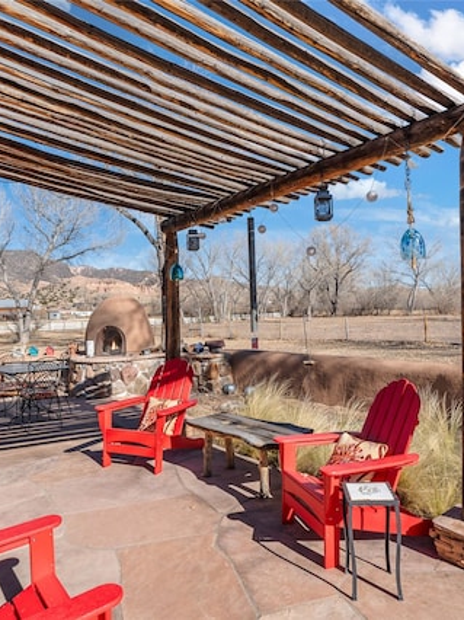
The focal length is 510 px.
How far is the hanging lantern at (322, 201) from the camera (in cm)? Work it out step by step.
Opposite edges: (323, 185), (324, 222)
Actual size ≈ 33.1 cm
Size in the image = √((324 - 323)² + (222 - 185)²) = 37 px
Distance = focal length · actual size / size in the image = 510 · 33.1 / 37 = 456.2 cm
